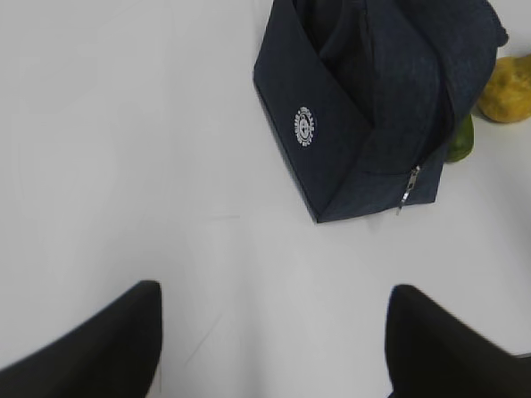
By how much, and which way, is the bag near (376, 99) off to the side of the gripper (mm)? No need to be exact. right 44
By how much, and which way, is the pear off to the side of the gripper (mm)? No need to be exact. right 159
Which way in the onboard image, up or down, gets the tool pointing at the bag? up
Along the direction of approach, how far does the pear lie ahead of the tips (mm)? No need to be exact. Digits only. 190
